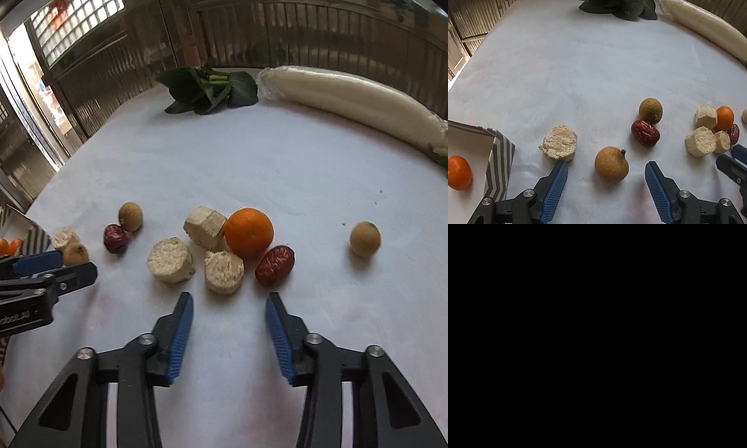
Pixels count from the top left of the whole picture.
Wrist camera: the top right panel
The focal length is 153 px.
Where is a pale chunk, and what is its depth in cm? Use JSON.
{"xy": [558, 142], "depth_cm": 11.6}
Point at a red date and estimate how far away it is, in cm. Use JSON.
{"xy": [645, 133], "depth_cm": 12.7}
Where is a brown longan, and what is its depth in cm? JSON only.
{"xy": [611, 163], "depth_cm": 10.5}
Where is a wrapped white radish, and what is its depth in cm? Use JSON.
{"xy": [709, 28], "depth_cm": 22.3}
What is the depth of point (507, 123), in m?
0.132
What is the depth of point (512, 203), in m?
0.063
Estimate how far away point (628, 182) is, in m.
0.124
